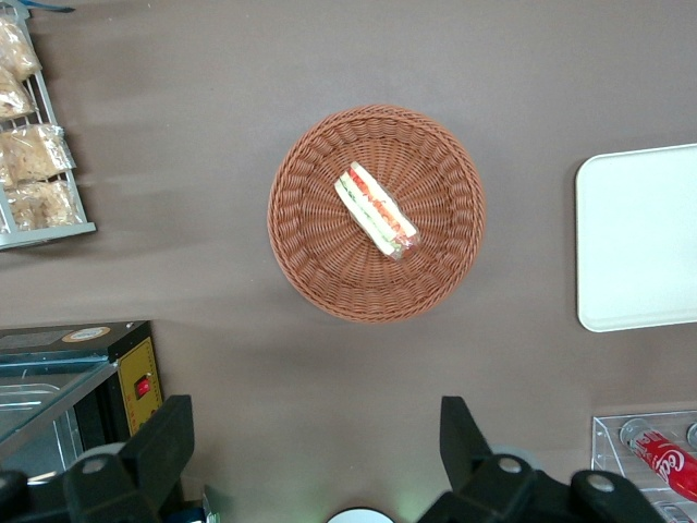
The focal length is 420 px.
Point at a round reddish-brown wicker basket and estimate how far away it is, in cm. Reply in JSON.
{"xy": [295, 218], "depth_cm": 61.0}
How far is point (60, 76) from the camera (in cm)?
60.0
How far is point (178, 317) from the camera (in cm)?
66.6
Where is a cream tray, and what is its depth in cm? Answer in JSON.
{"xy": [643, 241], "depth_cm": 62.4}
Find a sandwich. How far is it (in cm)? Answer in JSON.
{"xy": [376, 210], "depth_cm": 53.0}
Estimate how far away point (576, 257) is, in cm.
63.3
